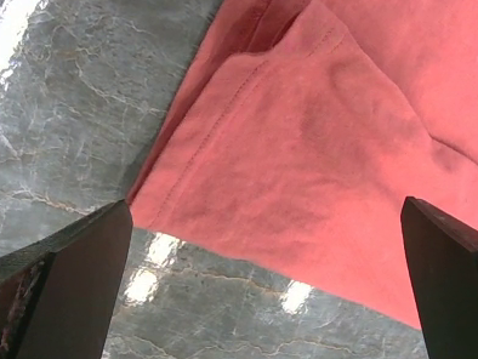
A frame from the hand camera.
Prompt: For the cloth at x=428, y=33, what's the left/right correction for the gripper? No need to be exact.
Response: Right by 3 inches

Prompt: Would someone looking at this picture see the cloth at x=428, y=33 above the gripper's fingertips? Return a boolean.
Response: True

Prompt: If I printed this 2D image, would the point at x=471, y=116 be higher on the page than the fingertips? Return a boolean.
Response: True

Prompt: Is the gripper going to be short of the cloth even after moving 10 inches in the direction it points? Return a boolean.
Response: False

